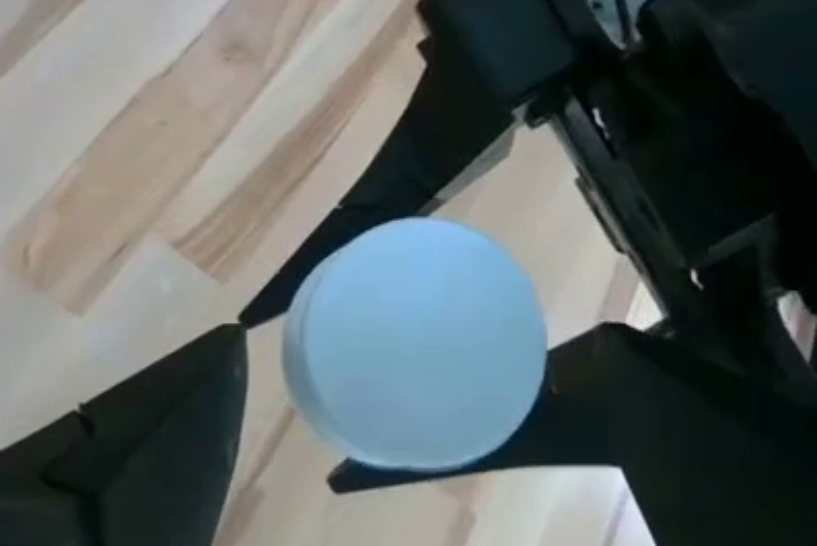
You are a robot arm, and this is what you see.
Prompt: open gripper how much for the white cap?
1: 7.3cm
2: 3.8cm
3: 14.0cm
4: 26.7cm
Response: 2

